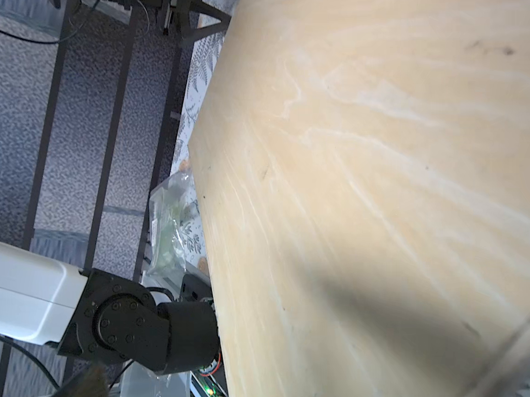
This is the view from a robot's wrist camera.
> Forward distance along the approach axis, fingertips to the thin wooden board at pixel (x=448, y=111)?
Depth-wise, along the approach, the thin wooden board lies in front of the fingers by 15mm.
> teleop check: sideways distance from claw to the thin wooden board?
The side-to-side move that centers the gripper on the thin wooden board is 46mm right.
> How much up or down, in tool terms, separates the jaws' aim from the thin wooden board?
In the gripper's frame, the thin wooden board sits relative to its pointing line, up or down, at 72mm up.
